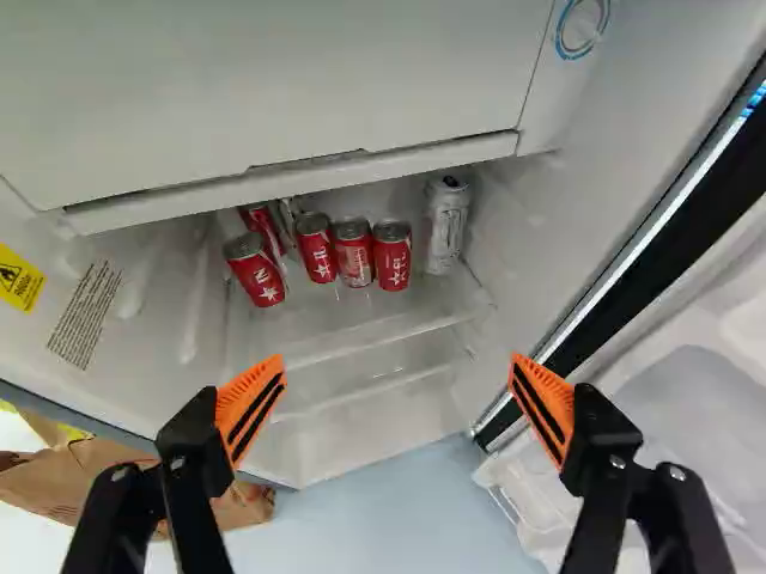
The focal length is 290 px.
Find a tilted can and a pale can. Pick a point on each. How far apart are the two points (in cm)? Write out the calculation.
Tilted can: at (254, 270), depth: about 38.3 cm
Pale can: at (445, 225), depth: about 39.8 cm
Offset in the image plane: about 26.8 cm
Depth offset = 39.8 - 38.3 = 1.5 cm
Distance = sqrt(offset in the image plane^2 + depth offset^2) = sqrt(26.8^2 + 1.5^2) = 26.8 cm
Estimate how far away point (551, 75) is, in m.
0.20
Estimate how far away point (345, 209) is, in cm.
54.2
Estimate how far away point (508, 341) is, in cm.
42.3
